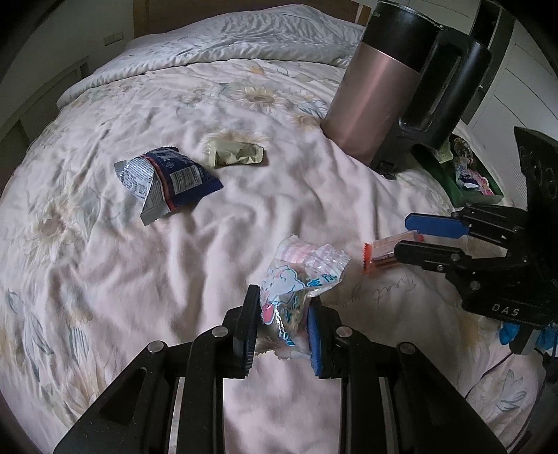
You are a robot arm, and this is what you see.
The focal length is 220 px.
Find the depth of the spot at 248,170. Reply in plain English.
Estimated at 21.5 centimeters.
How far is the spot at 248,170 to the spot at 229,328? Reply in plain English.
It comes to 17.1 centimeters.
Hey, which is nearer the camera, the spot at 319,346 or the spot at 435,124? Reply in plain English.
The spot at 319,346, it seems.
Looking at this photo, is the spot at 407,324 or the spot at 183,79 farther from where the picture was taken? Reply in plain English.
That's the spot at 183,79.
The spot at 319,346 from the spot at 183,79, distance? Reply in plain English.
54.9 centimeters or so.
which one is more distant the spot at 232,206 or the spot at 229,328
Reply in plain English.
The spot at 232,206 is deeper.
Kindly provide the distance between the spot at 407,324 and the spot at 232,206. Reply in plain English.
roughly 19.2 centimeters
